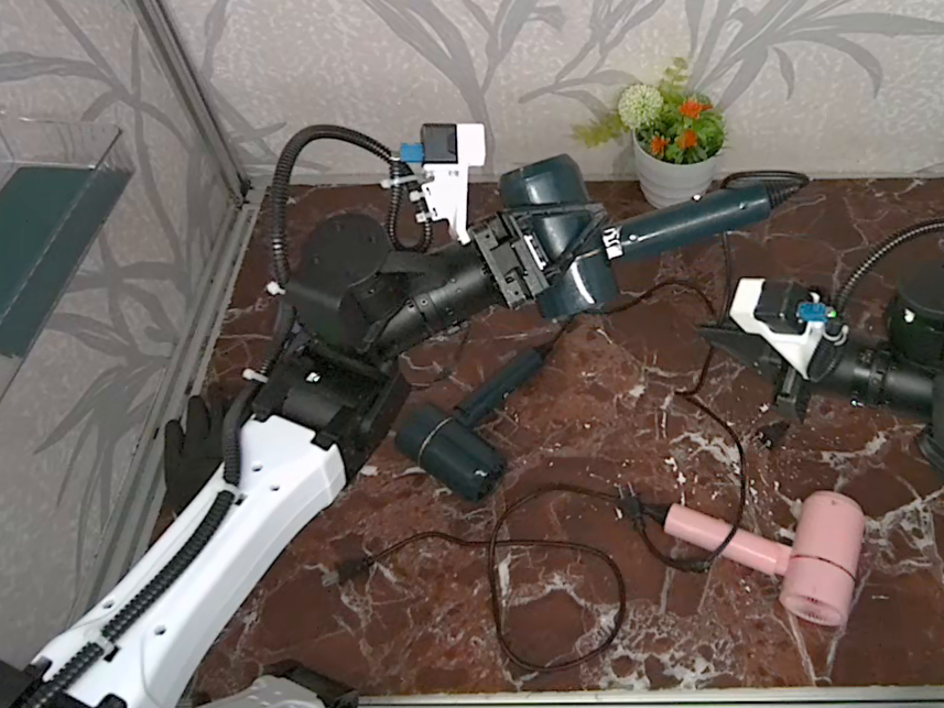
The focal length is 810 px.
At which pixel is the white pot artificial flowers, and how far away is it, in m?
(677, 137), 1.077 m
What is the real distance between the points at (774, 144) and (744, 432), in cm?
47.4
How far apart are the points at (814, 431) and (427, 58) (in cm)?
69.9
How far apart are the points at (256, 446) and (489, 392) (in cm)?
46.9
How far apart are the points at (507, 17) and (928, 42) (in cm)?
56.9
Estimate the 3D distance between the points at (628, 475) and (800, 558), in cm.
20.9
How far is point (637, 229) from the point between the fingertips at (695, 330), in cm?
11.2
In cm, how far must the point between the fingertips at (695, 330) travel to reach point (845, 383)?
13.1
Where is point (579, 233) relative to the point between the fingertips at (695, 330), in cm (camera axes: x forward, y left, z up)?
-7.6, 9.6, 8.0
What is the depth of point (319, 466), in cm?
50.8
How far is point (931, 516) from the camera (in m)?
0.902
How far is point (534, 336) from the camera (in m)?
1.055
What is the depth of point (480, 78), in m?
1.139
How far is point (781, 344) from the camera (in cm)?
58.1
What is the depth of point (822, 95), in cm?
116.9
